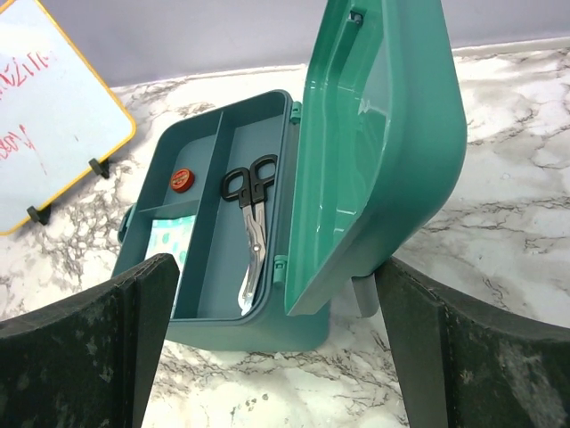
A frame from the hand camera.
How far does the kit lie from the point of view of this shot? ~25.6 cm
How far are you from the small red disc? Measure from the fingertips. ~22.8 cm
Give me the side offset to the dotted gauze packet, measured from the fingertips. Left by 10.0 cm
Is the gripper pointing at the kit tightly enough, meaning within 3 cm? No
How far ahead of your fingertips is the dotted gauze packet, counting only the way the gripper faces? ~11.1 cm
